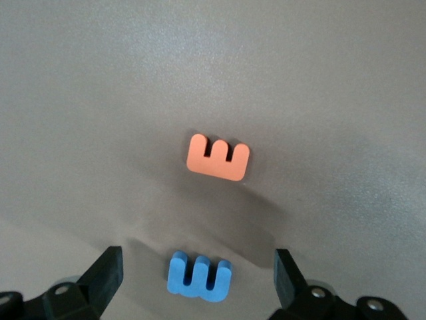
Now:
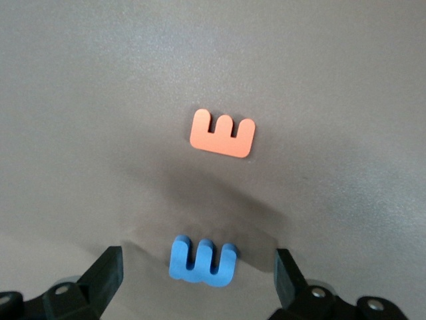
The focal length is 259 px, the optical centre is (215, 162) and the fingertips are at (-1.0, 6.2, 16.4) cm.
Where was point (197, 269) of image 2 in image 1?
[194, 284]
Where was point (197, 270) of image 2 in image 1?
[194, 286]
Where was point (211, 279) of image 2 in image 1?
[207, 295]
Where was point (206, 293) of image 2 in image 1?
[203, 307]
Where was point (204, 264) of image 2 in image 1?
[201, 280]
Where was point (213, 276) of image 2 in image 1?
[209, 292]
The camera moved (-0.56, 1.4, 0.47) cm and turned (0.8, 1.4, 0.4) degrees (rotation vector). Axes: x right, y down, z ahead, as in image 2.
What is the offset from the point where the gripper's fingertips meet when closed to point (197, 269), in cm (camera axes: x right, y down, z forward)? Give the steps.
In image 1: (194, 284)
Lens distortion: small
Without the rotation = (194, 284) rotated by (-0.8, -1.4, -0.4) degrees = (188, 289)
Shift in y = 289 - 269 = 20 px
Pixels from centre = 289 - 162 = 127 px
Depth = (focal length · move down - pixels from centre · move ahead) / shift = (259 · 1.4 - 127 · 0.47) / 20 = (362.6 - 59.69) / 20 = 302.91 / 20 = 15.1 cm
Right of the camera = (x - centre x) · depth / focal length = (197 - 215) · 15.1 / 259 = -1.0 cm
Down from the camera = (y - centre y) · depth / focal length = (269 - 162) · 15.1 / 259 = 6.2 cm
From the fingertips = (right, down, depth) - fingertips = (-1.0, 6.2, 15.1) - (-1.0, 6.2, 16.4) = (0.0, 0.0, -1.3) cm
Would closing now pinch that exact spot? yes
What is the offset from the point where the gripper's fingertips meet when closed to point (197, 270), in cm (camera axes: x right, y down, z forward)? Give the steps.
In image 1: (194, 286)
Lens distortion: small
Without the rotation = (194, 286) rotated by (-0.8, -1.4, -0.4) degrees = (188, 291)
Shift in y = 291 - 270 = 21 px
Pixels from centre = 291 - 162 = 129 px
Depth = (focal length · move down - pixels from centre · move ahead) / shift = (259 · 1.4 - 129 · 0.47) / 21 = (362.6 - 60.63) / 21 = 301.97 / 21 = 14.4 cm
Right of the camera = (x - centre x) · depth / focal length = (197 - 215) · 14.4 / 259 = -1.0 cm
Down from the camera = (y - centre y) · depth / focal length = (270 - 162) · 14.4 / 259 = 6.0 cm
From the fingertips = (right, down, depth) - fingertips = (-1.0, 6.0, 14.4) - (-1.0, 6.2, 16.4) = (0.0, -0.2, -2.0) cm
Would closing now pinch that exact spot? yes
